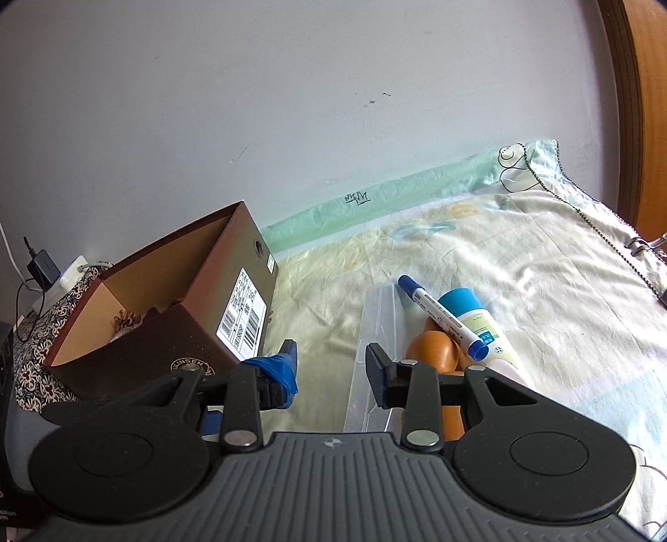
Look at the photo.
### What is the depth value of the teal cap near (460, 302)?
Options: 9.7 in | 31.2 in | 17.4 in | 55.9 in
9.7 in

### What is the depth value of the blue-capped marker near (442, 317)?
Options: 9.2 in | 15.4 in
9.2 in

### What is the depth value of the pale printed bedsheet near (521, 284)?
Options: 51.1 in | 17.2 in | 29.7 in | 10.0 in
10.0 in

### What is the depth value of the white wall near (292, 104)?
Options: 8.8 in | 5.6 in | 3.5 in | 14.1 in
14.1 in

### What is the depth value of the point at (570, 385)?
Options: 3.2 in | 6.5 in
6.5 in

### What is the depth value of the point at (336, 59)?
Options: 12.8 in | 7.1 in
12.8 in

